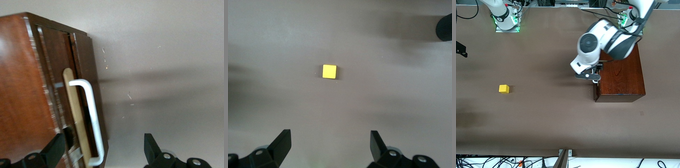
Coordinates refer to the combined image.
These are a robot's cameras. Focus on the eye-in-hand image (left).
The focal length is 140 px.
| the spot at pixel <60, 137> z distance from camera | 14.2cm |
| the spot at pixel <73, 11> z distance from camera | 33.2cm |
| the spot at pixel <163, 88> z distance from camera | 35.6cm |
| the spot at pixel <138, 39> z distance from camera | 33.1cm |
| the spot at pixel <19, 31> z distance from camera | 14.8cm |
